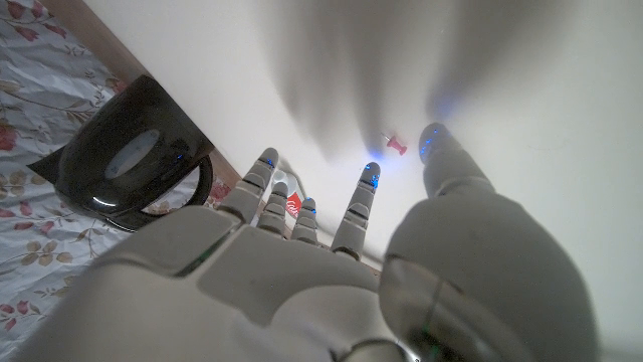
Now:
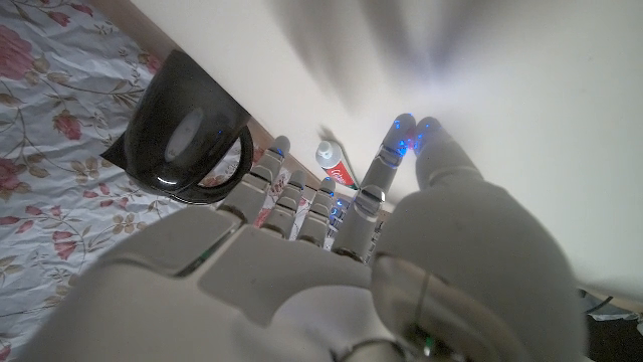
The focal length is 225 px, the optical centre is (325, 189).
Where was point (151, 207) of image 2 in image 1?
[82, 236]
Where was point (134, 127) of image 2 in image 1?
[77, 140]
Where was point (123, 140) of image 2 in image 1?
[60, 152]
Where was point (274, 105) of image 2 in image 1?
[233, 131]
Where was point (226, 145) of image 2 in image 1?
[182, 172]
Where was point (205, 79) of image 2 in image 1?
[168, 104]
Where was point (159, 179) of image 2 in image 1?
[94, 199]
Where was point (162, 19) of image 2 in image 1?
[128, 40]
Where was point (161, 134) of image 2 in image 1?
[107, 150]
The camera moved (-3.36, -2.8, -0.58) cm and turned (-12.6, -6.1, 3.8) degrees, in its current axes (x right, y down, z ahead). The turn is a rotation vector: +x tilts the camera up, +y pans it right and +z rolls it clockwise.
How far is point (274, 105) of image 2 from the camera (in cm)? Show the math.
In image 1: (233, 131)
Lens distortion: small, but non-square pixels can throw off triangulation
Depth ~ 31.5 cm
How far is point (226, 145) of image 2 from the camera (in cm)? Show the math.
In image 1: (182, 172)
Lens distortion: small
Without the rotation = (182, 172) rotated by (12.6, 6.1, -3.8) degrees = (207, 132)
Disparity in x = 207 - 226 = -19 px
Pixels from centre = 207 - 325 = -118 px
Depth = (focal length * move right - pixels from centre * move ahead) / disparity = (225 * (-3.36) - (-118) * (-0.58)) / (-19) = (-756 - 68.44) / (-19) = -824.44 / (-19) = 43.4 cm
